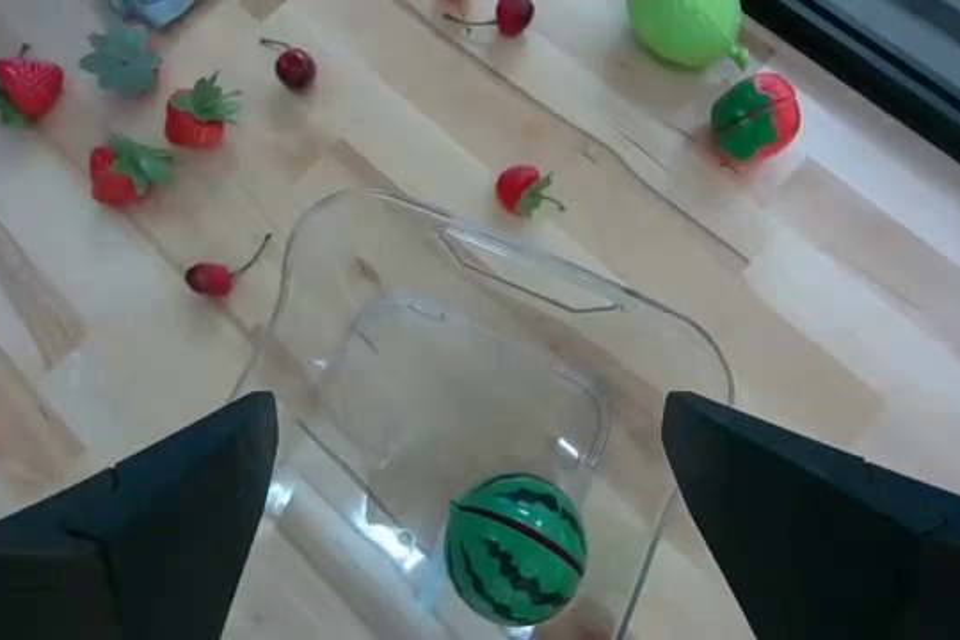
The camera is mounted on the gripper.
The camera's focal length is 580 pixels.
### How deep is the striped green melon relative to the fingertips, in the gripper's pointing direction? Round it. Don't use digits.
nine centimetres

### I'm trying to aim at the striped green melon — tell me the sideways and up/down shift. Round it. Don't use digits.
right two centimetres; down eleven centimetres

